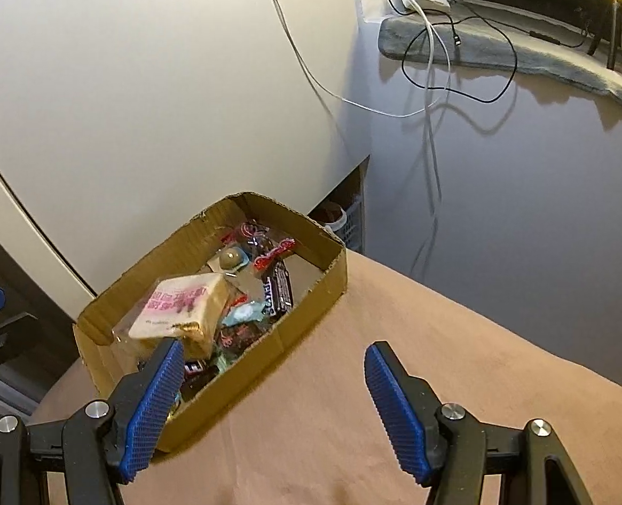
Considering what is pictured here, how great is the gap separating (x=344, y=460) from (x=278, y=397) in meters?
0.08

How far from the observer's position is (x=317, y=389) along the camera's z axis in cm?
27.9

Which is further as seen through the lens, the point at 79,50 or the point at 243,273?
the point at 243,273

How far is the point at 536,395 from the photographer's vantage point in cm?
23.6

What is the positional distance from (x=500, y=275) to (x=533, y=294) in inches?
3.88

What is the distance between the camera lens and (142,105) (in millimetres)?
293

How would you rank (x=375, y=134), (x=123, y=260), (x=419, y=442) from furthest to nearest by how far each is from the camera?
(x=375, y=134)
(x=123, y=260)
(x=419, y=442)

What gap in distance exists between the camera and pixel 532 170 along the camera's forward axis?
494mm

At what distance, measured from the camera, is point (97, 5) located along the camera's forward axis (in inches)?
7.73

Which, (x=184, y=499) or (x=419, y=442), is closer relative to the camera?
(x=419, y=442)

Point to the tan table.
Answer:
[430, 377]

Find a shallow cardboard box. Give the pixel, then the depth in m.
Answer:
[313,297], 0.292 m

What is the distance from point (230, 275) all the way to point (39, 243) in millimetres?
220

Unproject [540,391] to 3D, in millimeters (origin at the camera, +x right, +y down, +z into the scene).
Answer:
(223, 127, 237)

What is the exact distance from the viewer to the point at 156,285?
34.0 centimetres

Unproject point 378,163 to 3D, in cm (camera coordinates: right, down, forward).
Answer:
(16.2, -21.1, 75.3)

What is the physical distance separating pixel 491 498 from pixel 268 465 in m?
0.20

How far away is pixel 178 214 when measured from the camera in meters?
0.39

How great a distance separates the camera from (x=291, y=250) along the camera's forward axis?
0.38 m
